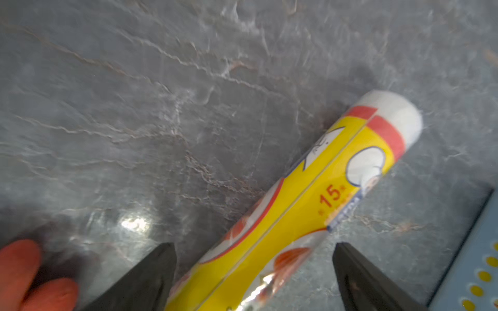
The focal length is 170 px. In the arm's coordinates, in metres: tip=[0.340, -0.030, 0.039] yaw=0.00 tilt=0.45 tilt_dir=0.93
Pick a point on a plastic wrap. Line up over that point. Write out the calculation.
Plastic wrap: pixel (241, 272)
Going straight down, the gripper lands at: (250, 251)
Error right in the picture ≈ -0.007 m
Error up in the picture ≈ -0.004 m
Picture right, in the arm's axes = (cos(yaw), sin(yaw)) = (cos(0.00), sin(0.00)) = (1.000, 0.000)
Picture up, in the arm's axes = (-sin(yaw), cos(yaw)) = (0.000, 1.000)
Move = error right × picture right + error up × picture up = -0.007 × (1.000, 0.000) + (-0.004) × (0.000, 1.000) = (-0.007, -0.004) m
New position = tip + move = (0.340, -0.030) + (-0.007, -0.004) = (0.333, -0.034) m
Distance to move = √((-0.007)² + (-0.004)²) = 0.008 m
Lined up already (within 0.02 m)? 0.008 < 0.02, so yes
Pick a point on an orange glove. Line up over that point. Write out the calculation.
Orange glove: pixel (54, 296)
Going straight down, the gripper lands at: (250, 251)
Error right in the picture ≈ -0.098 m
Error up in the picture ≈ -0.016 m
Picture right, in the arm's axes = (cos(yaw), sin(yaw)) = (cos(0.00), sin(0.00)) = (1.000, 0.000)
Picture up, in the arm's axes = (-sin(yaw), cos(yaw)) = (0.000, 1.000)
Move = error right × picture right + error up × picture up = -0.098 × (1.000, 0.000) + (-0.016) × (0.000, 1.000) = (-0.098, -0.016) m
New position = tip + move = (0.340, -0.030) + (-0.098, -0.016) = (0.242, -0.046) m
Distance to move = √((-0.098)² + (-0.016)²) = 0.099 m
Lined up already (within 0.02 m)? 0.099 ≥ 0.02, so no
